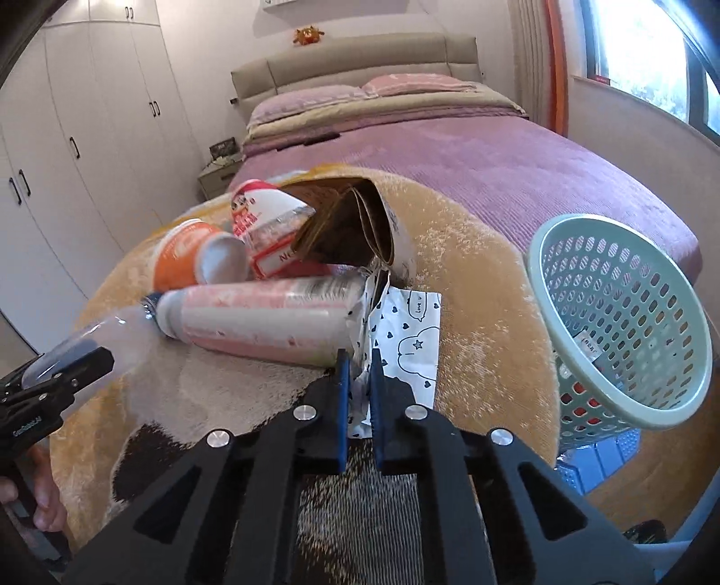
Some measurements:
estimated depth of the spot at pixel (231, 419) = 149 mm
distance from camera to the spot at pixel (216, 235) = 198 mm
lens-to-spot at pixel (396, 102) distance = 1233 mm
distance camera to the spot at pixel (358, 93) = 1275 mm
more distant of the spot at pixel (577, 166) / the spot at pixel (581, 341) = The spot at pixel (577, 166)
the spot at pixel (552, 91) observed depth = 1285 mm
